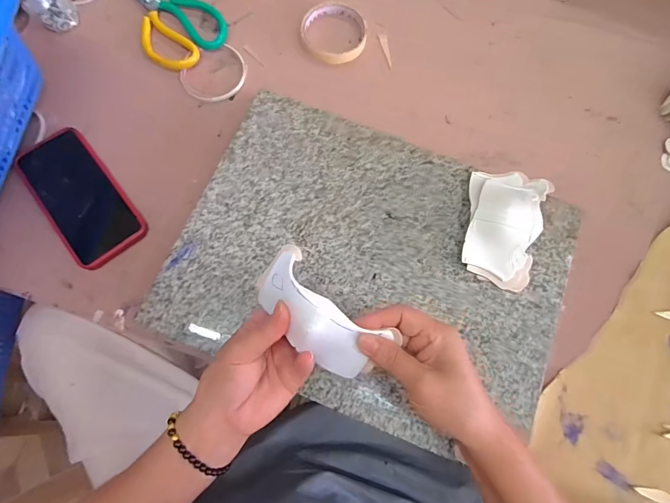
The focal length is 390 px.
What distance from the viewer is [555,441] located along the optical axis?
38.9 cm

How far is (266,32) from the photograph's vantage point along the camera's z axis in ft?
1.705

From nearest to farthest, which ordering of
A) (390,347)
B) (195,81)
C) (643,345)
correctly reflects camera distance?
1. (390,347)
2. (643,345)
3. (195,81)

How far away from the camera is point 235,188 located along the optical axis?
0.433m

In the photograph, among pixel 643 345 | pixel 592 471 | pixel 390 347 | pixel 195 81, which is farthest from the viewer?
pixel 195 81

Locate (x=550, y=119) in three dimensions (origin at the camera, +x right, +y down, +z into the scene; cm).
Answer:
(27.1, -16.6, 49.3)

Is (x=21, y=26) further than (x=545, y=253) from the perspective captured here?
Yes

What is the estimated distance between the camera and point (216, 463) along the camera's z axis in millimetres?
316

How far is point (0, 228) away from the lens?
432 millimetres

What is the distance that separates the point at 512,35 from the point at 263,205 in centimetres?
41.6

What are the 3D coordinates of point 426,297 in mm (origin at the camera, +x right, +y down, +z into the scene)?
(94, 47, 408)

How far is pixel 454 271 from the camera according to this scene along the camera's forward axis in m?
0.416

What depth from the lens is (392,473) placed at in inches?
19.07

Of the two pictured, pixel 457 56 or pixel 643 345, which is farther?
pixel 457 56

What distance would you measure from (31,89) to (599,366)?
693 mm

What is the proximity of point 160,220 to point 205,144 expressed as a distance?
0.108 metres

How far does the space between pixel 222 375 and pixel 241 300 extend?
102 millimetres

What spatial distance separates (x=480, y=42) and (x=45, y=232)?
0.573 m

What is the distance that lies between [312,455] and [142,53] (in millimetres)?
545

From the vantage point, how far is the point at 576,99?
1.674 ft

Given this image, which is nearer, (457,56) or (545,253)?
(545,253)

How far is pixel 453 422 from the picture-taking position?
0.276 meters

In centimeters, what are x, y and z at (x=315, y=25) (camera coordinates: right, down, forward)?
(-2.5, -30.1, 52.2)
